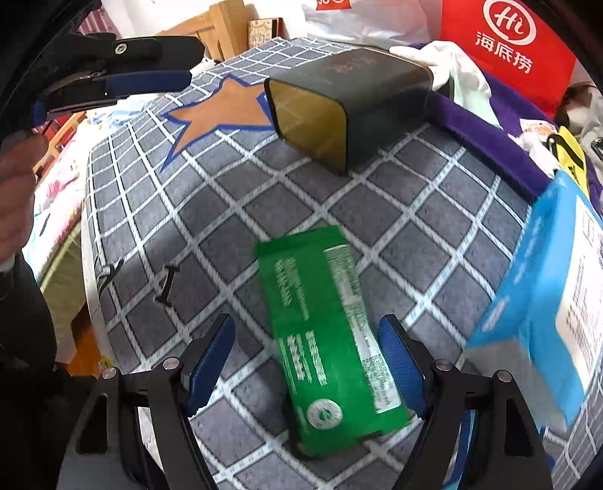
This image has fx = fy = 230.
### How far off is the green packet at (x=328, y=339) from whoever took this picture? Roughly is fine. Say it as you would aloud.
eleven centimetres

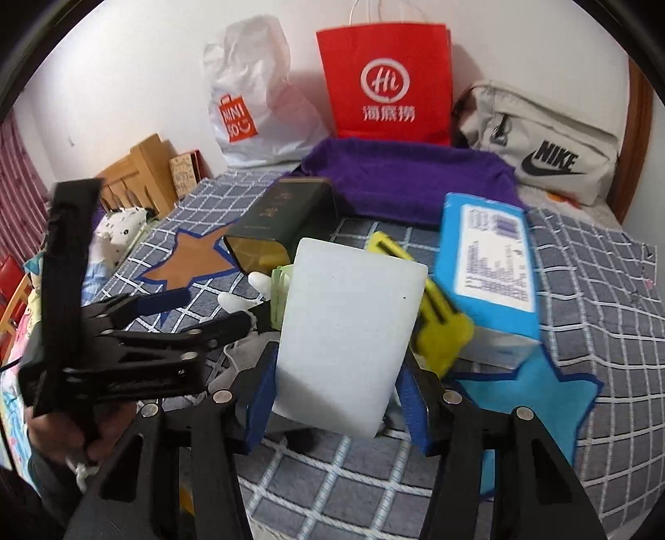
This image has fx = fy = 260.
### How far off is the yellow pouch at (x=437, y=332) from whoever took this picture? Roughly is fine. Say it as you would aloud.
thirteen centimetres

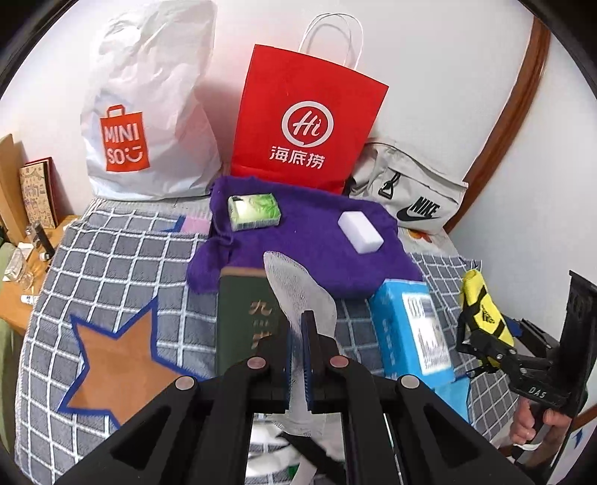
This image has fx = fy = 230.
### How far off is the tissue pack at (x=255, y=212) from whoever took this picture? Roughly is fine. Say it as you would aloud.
thirty-four centimetres

